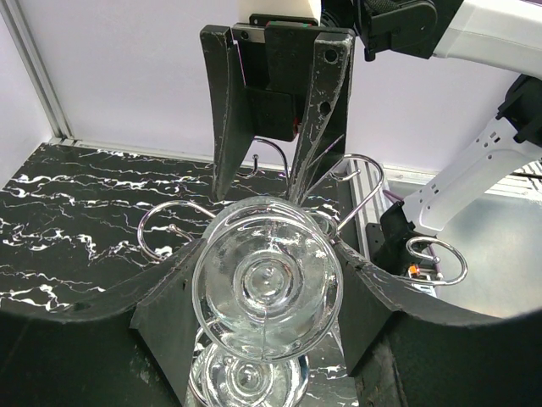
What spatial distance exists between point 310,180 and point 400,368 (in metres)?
0.193

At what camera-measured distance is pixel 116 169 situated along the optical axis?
0.740 m

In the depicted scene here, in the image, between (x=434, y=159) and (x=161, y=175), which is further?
(x=434, y=159)

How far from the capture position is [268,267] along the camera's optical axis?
12.4cm

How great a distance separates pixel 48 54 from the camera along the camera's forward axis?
2.254 ft

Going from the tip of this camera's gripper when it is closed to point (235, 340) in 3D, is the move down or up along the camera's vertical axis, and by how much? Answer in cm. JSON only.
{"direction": "down", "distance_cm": 2.9}

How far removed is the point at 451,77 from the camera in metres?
0.687

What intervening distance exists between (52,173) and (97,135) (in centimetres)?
17.0

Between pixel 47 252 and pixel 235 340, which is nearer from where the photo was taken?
pixel 235 340

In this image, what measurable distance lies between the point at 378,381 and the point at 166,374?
54mm

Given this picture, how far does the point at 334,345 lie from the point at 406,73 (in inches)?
21.85

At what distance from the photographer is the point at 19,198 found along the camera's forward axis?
25.70 inches

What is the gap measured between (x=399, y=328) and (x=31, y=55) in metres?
0.869

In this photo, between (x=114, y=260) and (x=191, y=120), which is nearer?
(x=114, y=260)

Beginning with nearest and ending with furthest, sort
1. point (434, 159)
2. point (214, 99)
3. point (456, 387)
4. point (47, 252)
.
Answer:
point (456, 387), point (214, 99), point (47, 252), point (434, 159)

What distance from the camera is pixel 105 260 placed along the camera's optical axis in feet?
1.930

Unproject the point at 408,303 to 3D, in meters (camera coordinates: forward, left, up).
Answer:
(0.079, -0.033, -0.023)

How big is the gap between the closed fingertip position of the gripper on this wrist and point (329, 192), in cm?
63.9

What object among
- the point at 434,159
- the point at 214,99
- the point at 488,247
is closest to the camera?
the point at 214,99

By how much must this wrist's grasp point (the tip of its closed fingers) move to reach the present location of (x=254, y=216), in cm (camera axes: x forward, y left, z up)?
(-0.3, 0.6, 1.5)

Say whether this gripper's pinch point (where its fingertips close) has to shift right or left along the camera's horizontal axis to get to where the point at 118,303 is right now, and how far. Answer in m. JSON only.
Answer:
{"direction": "left", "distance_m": 0.034}

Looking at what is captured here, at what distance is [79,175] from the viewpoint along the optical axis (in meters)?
0.714

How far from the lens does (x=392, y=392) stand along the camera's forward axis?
0.242 feet

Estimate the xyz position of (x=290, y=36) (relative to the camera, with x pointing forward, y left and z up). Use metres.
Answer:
(0.217, -0.012, 0.112)

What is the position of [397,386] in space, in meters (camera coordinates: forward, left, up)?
(0.070, -0.027, -0.038)

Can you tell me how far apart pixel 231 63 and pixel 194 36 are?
49.9 centimetres

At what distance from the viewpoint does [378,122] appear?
2.544 ft
